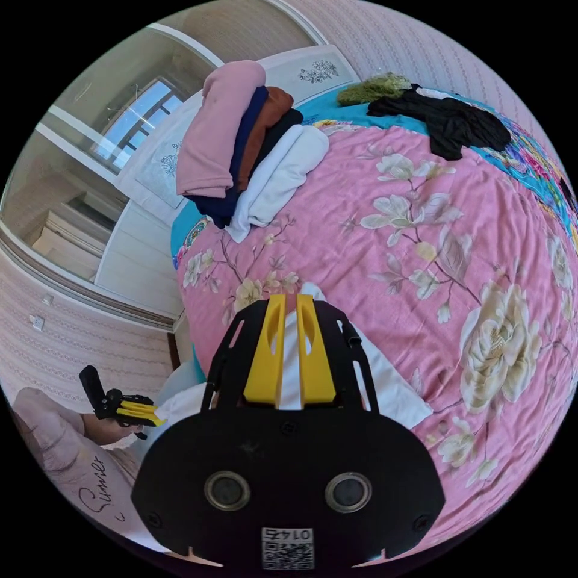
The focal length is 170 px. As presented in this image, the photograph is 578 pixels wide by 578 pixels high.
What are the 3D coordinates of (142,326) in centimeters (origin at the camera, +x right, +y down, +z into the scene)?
(-146.7, 30.4, 128.4)

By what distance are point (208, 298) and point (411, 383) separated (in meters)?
0.450

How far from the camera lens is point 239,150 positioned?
0.255 metres

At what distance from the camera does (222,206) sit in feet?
1.083

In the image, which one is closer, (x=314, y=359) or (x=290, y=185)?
(x=314, y=359)

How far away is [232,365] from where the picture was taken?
0.226 feet

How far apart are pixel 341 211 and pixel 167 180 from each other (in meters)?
1.077

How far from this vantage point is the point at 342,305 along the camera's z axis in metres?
0.239

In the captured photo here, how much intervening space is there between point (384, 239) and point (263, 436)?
0.942ft

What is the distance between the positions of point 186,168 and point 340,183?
0.328m

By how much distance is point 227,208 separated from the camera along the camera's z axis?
33.7 centimetres

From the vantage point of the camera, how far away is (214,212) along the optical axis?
0.350m

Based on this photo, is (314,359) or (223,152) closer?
(314,359)

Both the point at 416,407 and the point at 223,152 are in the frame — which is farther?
the point at 223,152

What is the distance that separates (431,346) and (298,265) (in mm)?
242

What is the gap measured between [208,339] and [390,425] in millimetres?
402

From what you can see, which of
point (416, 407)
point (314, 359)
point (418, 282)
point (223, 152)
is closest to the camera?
point (314, 359)

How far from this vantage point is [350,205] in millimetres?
288

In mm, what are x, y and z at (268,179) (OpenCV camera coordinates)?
(-50, -267, 332)

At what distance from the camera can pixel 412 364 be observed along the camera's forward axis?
168 mm

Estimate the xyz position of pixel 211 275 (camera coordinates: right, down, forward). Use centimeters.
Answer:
(-21.6, -5.6, 42.7)

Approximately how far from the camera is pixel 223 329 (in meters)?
0.345

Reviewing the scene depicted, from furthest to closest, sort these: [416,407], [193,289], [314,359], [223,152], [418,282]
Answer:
1. [193,289]
2. [223,152]
3. [418,282]
4. [416,407]
5. [314,359]
